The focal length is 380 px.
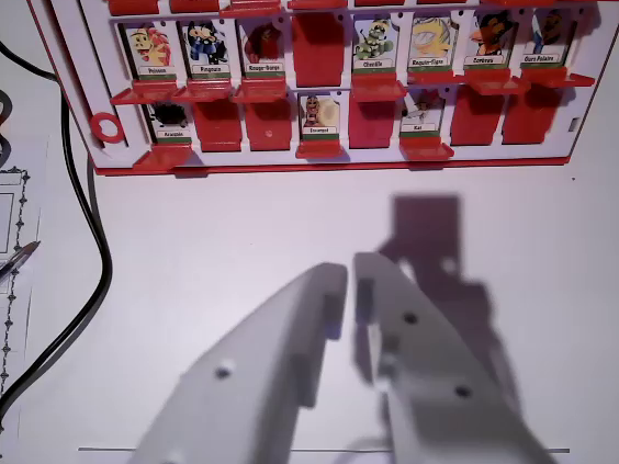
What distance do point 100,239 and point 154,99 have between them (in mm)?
105

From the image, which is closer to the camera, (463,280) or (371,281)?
(371,281)

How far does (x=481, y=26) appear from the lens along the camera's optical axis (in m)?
0.200

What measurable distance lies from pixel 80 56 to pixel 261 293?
0.554ft

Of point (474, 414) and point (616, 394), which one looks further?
point (616, 394)

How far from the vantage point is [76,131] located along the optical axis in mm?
261

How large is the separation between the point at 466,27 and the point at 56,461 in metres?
0.334

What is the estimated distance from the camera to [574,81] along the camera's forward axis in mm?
209

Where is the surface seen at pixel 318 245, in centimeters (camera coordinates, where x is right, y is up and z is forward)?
(0.6, -0.8, 24.3)

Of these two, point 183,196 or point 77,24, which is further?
point 183,196

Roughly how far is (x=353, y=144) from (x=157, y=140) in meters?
0.125

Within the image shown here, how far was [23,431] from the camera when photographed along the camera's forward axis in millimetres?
225

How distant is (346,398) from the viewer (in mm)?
220

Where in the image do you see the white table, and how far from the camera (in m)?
(231,228), 0.248 m

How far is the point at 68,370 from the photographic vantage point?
0.766ft

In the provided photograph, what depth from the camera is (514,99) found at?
219 millimetres

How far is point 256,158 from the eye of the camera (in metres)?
0.246

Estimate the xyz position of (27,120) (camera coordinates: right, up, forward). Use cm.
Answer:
(-19.9, 7.9, 26.7)
